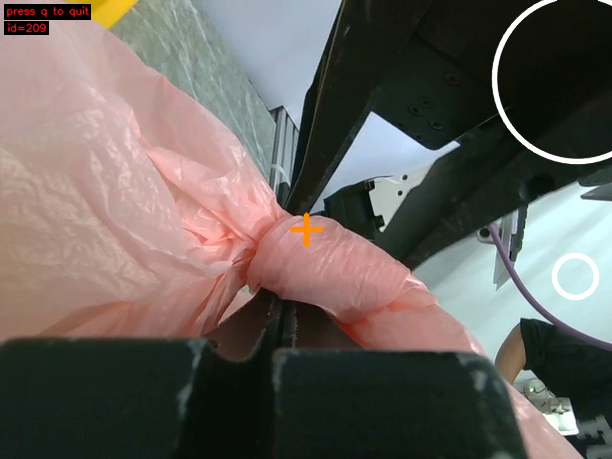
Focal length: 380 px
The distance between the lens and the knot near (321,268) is 3.7in.
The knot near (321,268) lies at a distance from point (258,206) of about 1.0in.
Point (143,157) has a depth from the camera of 3.7in.
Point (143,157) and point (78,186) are 0.6in apart.
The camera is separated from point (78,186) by 3.5in.
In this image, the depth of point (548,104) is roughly 3.6in.
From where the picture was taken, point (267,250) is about 3.9in away.
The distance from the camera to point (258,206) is 4.1in.
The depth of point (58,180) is 3.4in.
